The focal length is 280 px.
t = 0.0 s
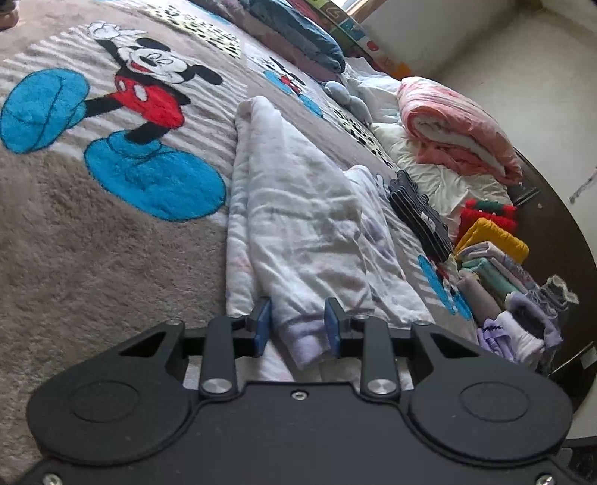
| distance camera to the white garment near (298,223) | 0.19 m. |
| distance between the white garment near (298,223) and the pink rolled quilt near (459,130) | 0.97 m. |
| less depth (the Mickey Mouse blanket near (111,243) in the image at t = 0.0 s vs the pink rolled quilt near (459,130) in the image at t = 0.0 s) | The Mickey Mouse blanket. |
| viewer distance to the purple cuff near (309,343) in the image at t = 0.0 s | 0.14 m. |
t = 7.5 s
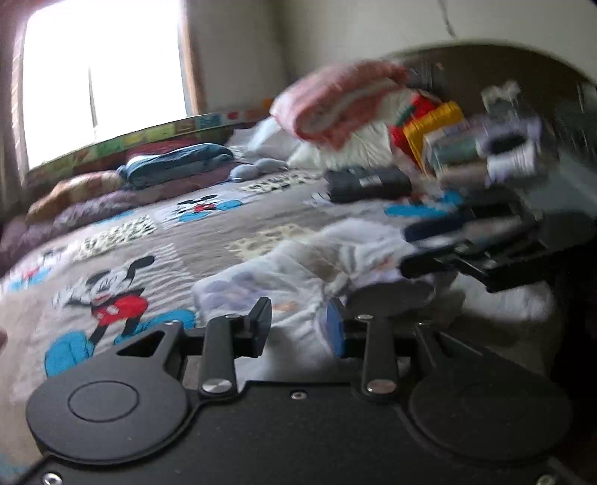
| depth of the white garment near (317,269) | 0.19 m. |
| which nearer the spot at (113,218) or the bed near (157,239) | The bed near (157,239). |
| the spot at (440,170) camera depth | 0.60 m. |
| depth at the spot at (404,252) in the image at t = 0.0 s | 0.43 m. |
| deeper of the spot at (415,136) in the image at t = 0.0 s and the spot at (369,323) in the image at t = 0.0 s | The spot at (415,136) in the image at t = 0.0 s. |
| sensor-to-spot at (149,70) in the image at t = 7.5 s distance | 1.42 m. |
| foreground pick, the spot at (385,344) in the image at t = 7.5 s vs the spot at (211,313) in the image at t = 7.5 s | The spot at (385,344) in the image at t = 7.5 s. |
